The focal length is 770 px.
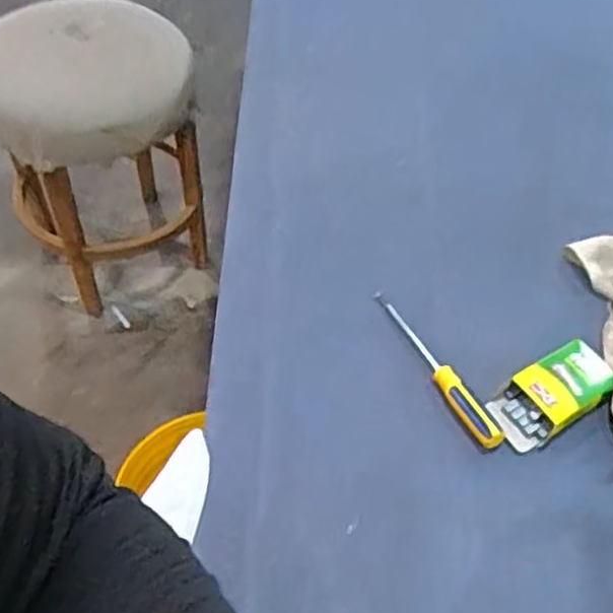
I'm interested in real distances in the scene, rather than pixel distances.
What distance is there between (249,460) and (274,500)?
66 millimetres

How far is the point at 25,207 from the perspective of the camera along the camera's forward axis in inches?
70.71

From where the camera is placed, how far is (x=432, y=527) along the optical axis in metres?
0.797

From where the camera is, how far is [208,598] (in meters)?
0.324

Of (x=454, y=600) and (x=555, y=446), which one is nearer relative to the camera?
(x=454, y=600)

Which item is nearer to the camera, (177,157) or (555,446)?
(555,446)

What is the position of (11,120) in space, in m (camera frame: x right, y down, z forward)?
(-0.542, -0.341, 1.468)

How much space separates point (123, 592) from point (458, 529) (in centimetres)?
54.1

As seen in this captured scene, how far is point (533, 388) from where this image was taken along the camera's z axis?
34.57 inches

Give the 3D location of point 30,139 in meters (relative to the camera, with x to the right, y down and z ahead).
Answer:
(-0.503, -0.304, 1.455)

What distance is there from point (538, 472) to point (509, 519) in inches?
2.67

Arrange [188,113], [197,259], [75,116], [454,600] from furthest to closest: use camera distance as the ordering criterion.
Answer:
1. [197,259]
2. [188,113]
3. [75,116]
4. [454,600]

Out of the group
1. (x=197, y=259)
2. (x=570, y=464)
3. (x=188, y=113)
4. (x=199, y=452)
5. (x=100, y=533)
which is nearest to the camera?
(x=100, y=533)

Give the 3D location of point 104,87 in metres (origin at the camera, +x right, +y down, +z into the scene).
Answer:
(-0.404, -0.436, 1.592)

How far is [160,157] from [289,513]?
1.355 metres

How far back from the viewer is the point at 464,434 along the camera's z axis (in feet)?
2.847

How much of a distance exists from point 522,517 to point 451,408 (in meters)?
0.154

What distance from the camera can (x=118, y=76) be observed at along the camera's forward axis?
1.622 m

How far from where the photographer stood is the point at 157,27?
1.689 meters

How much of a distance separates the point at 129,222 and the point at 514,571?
1.622 metres

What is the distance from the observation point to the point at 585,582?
74.3 centimetres

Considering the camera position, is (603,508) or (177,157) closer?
(603,508)

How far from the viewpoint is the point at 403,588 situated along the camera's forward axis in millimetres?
768
